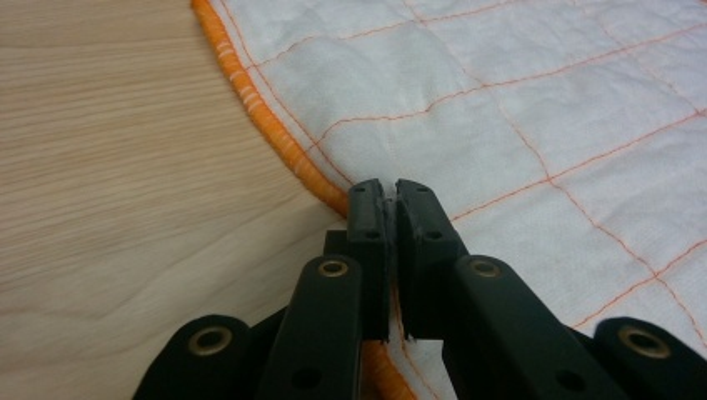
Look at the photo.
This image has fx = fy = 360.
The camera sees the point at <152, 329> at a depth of 9.2cm.
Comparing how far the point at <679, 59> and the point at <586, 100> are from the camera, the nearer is the point at <586, 100>.
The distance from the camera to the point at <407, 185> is 9.7cm.
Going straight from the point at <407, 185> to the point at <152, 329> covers 7.6cm.
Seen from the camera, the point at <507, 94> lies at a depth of 15.4cm.
